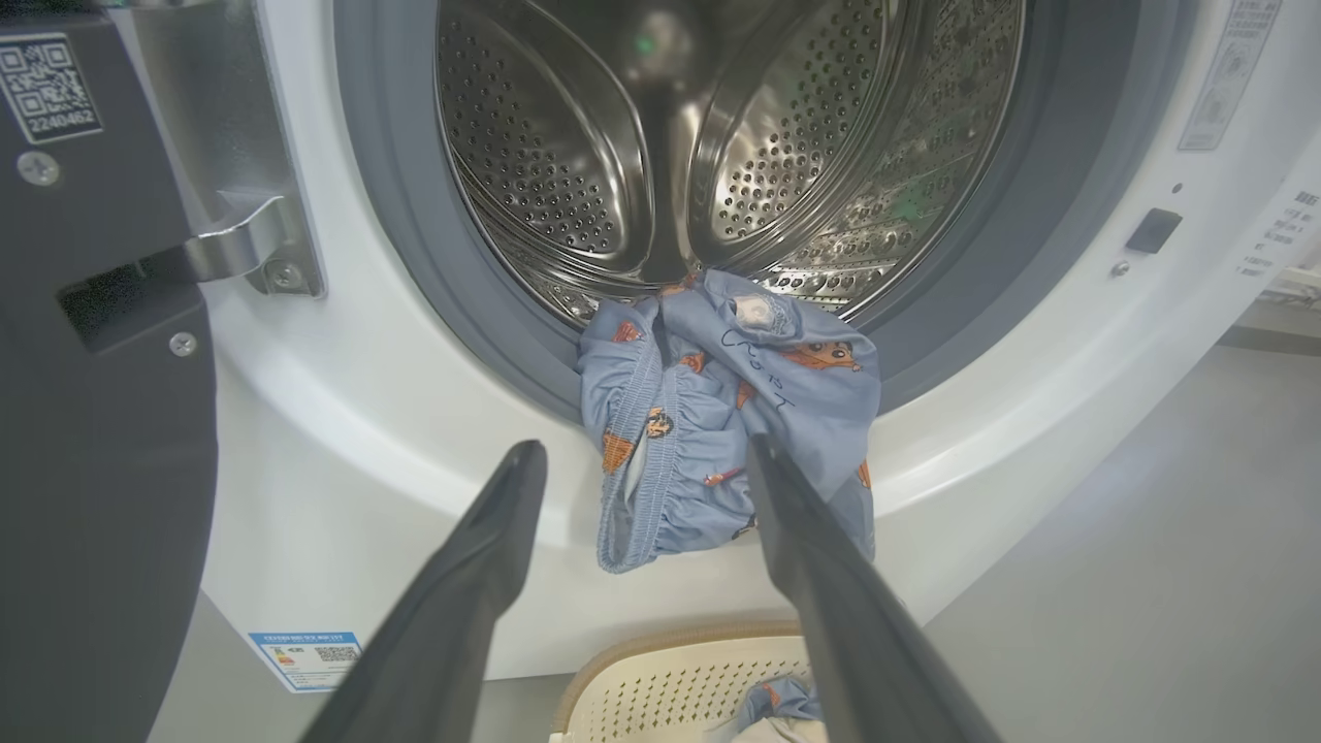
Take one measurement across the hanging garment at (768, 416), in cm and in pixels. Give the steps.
Actual span: about 15.5 cm
Opposite edges: (583, 426), (878, 411)
Span in the image = sqrt((878 - 583)^2 + (426 - 411)^2) = 295 px
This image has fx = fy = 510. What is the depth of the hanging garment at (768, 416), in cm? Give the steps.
Depth = focal length * actual span / span in the image = 510 * 15.5 / 295 = 26.8 cm
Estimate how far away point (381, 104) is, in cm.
16.1
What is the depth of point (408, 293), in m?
0.20
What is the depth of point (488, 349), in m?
0.23
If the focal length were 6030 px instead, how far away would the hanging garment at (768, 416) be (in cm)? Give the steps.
Depth = focal length * actual span / span in the image = 6030 * 15.5 / 295 = 316.8 cm
